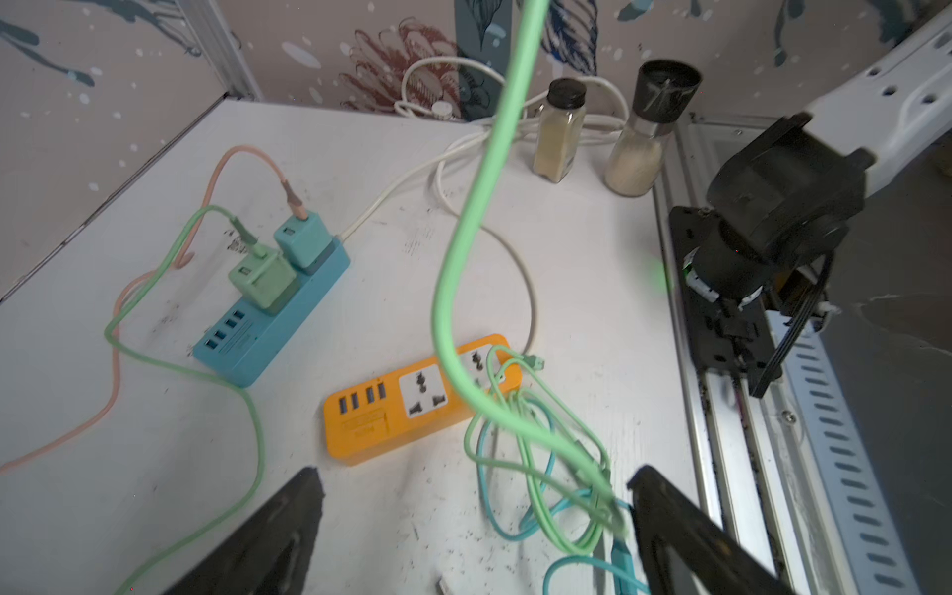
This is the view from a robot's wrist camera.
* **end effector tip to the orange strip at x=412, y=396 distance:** 183 millimetres
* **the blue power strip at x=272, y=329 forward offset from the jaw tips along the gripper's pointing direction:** 197 millimetres
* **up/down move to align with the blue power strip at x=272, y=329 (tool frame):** 81 millimetres down
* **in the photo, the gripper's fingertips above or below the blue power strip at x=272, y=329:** below
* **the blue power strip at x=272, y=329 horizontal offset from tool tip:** 185 millimetres to the left
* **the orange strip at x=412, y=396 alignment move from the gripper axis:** 50 millimetres to the left, 104 millimetres down
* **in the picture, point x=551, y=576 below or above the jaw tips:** below
